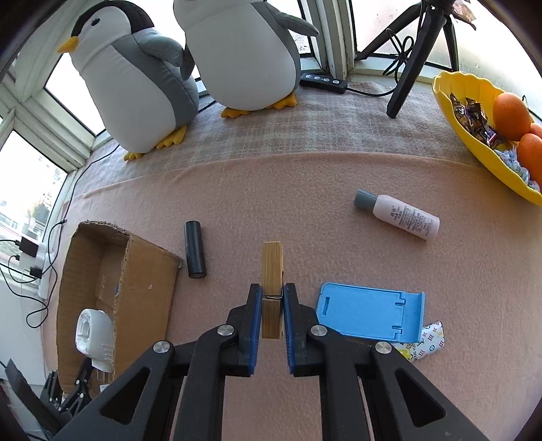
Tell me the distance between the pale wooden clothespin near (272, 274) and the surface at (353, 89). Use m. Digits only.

0.259

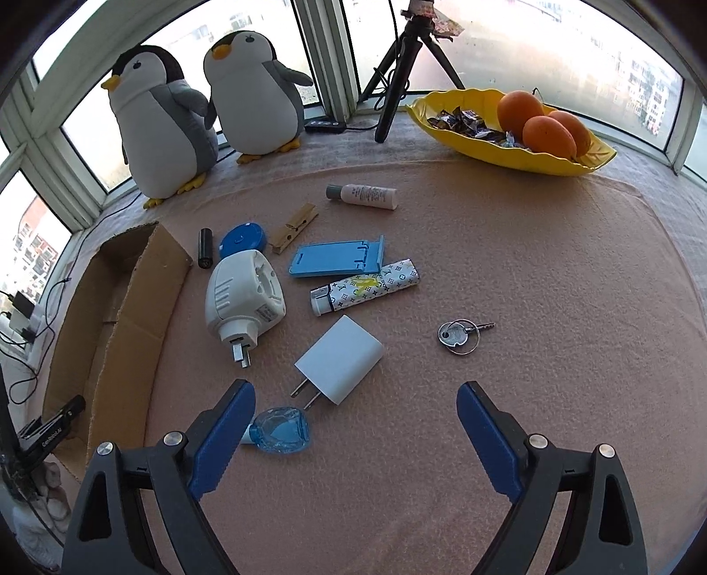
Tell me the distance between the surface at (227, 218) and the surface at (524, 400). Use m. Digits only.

0.345

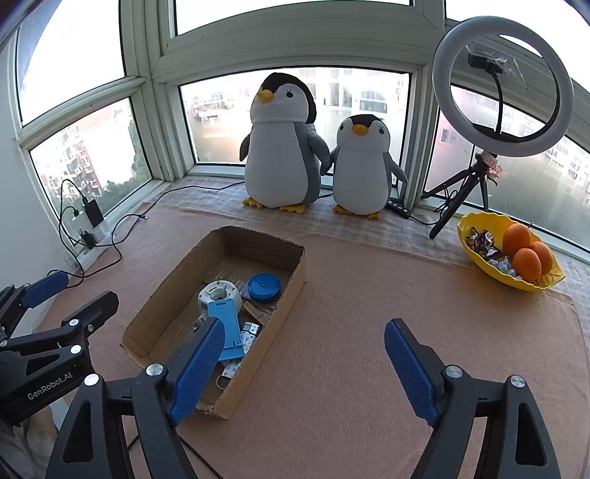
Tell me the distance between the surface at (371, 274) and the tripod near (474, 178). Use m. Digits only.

0.288

